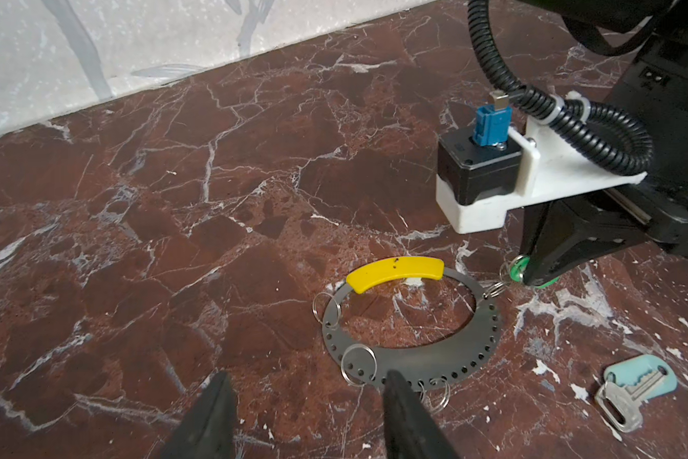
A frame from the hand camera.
the yellow segment located at x=406, y=267 lateral offset relative to the gripper (cm): right by 8
forward reach from fingertips to the yellow segment located at x=406, y=267 (cm): 17
